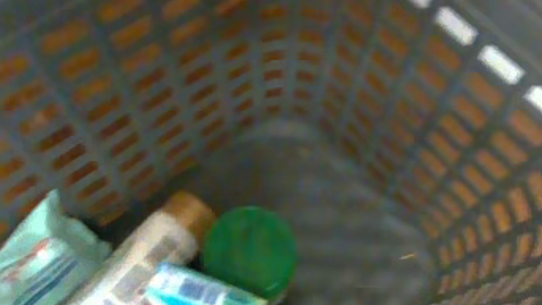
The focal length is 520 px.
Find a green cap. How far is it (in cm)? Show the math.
Location: (247, 255)
Edge pixels: (210, 231), (294, 267)
Span in pixels = √((294 - 210)² + (267 - 231)²) = 91 px
Real span ≈ 6.7 cm
Depth = focal length · real span / span in pixels = 520 · 6.7 / 91 = 38.3 cm
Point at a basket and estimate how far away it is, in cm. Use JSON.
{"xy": [318, 64], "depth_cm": 42.5}
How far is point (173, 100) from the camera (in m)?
0.381
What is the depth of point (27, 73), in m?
0.279
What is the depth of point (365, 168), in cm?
46.9
